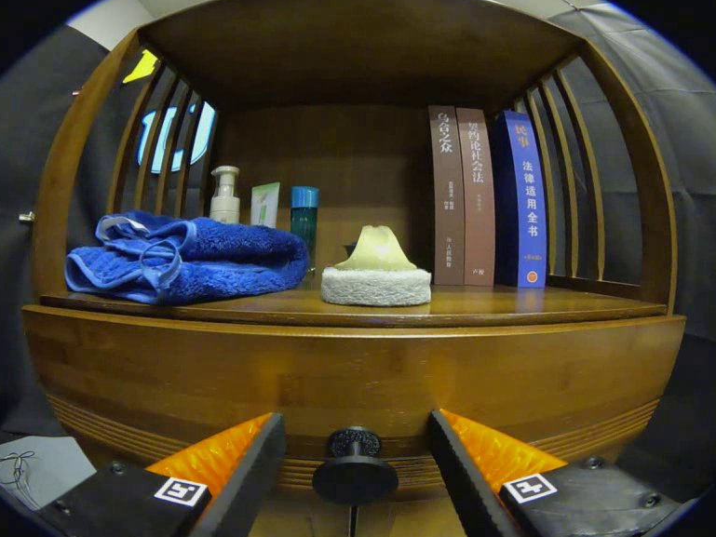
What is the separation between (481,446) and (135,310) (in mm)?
197

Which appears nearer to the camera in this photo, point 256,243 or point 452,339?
point 452,339

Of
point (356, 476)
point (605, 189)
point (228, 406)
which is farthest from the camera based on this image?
point (605, 189)

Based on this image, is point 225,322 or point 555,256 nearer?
point 225,322

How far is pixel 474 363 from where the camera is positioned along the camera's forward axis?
0.133m

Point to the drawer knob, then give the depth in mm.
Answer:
(354,470), 93 mm

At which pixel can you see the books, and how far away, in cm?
[486, 194], 33.7 cm

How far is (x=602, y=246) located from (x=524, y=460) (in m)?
0.295

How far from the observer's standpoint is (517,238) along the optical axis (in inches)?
12.90

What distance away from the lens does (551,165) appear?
36.3 cm

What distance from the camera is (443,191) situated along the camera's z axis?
13.42 inches

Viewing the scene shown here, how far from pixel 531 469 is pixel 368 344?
9.2cm

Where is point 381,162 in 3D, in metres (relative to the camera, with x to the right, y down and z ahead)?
(0.039, -0.210, 0.496)

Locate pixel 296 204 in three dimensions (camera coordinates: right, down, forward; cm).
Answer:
(-8.2, -10.0, 39.8)

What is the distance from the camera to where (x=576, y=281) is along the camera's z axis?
29.6cm

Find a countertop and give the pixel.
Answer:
[547, 302]

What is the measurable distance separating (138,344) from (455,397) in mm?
172

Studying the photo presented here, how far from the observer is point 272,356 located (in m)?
0.131

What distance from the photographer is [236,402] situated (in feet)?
0.427

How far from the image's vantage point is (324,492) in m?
0.092
